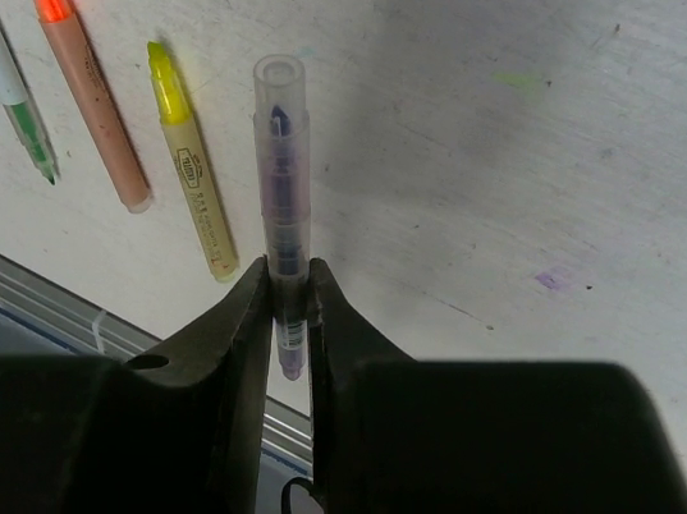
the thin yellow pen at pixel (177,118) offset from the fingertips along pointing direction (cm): 4.5
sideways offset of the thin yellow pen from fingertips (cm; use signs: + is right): -3.8
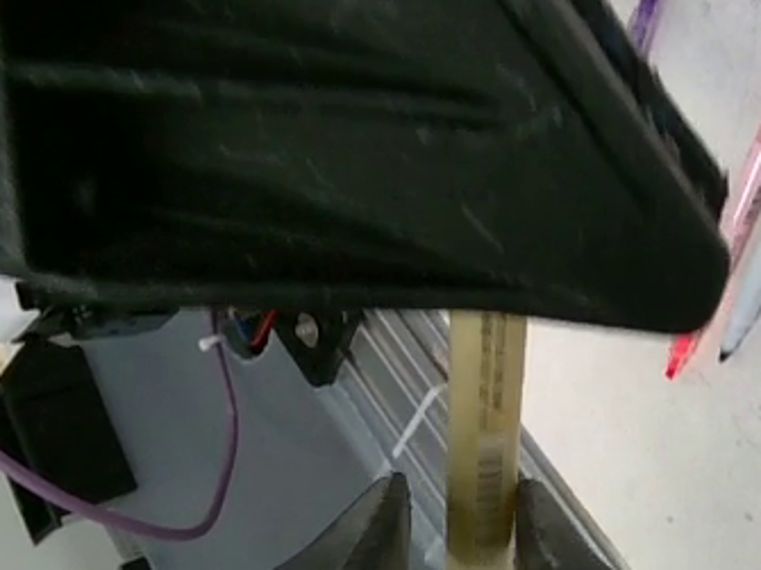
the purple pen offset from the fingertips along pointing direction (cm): 20.2
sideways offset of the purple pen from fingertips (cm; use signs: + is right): 5.4
